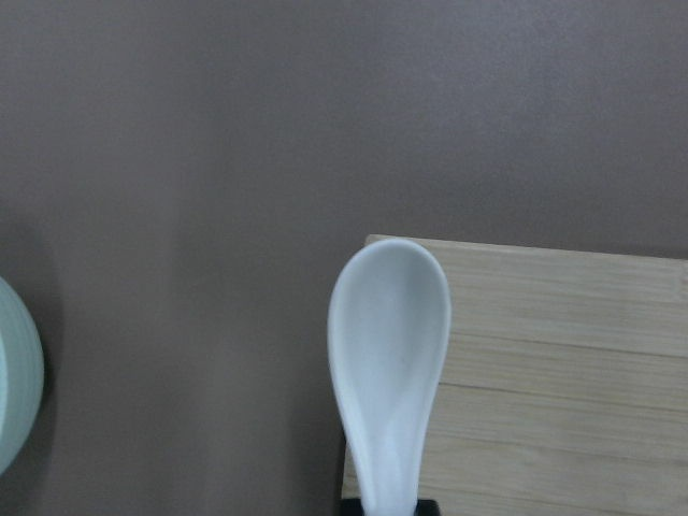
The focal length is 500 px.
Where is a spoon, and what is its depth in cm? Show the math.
Location: (390, 303)
Edge pixels: (332, 371), (437, 383)
Size in pixels = √((437 - 332)² + (383 - 371)²) = 106 px
Physical size ≈ 3.3 cm
Depth = focal length · physical size / size in pixels = 500 · 3.3 / 106 = 15.6 cm
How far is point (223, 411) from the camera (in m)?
0.246
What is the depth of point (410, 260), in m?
0.162
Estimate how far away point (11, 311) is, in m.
0.218
